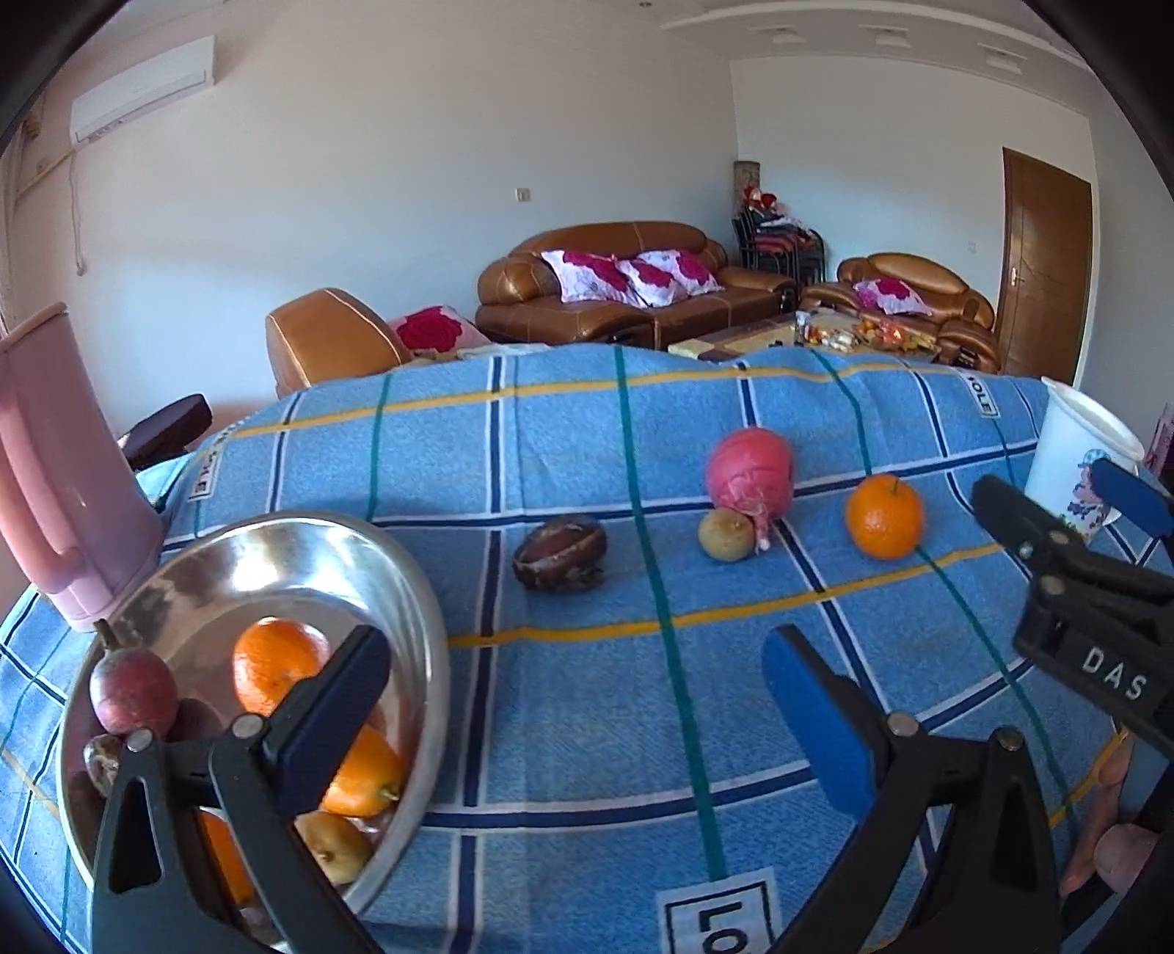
If the orange seen at column 886, row 514 were nudged slightly rightward in the image, would it get farther sideways from the brown taro-like root seen at column 564, row 551?
A) no
B) yes
B)
Would nudging the brown taro-like root seen at column 564, row 551 leftward in the camera's view give it more room from the orange seen at column 886, row 514?
A) no
B) yes
B)
